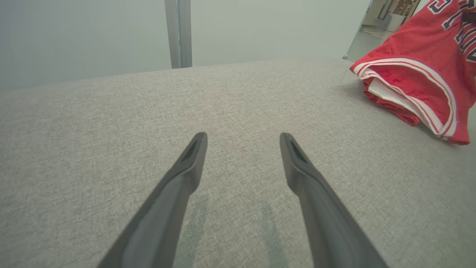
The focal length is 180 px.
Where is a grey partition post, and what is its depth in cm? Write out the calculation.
Position in the image: (178, 34)
Edge pixels: (167, 34), (190, 33)
Apparent size = √((190 - 167)² + (34 - 33)²) = 23 px
Actual size ≈ 7.2 cm
Distance from the camera = focal length · actual size / apparent size = 180 · 7.2 / 23 = 56.3 cm
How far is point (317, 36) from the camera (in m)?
0.903
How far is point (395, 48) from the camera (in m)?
0.288
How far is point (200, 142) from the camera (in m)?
0.095
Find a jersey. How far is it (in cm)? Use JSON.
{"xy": [420, 75], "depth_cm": 26.9}
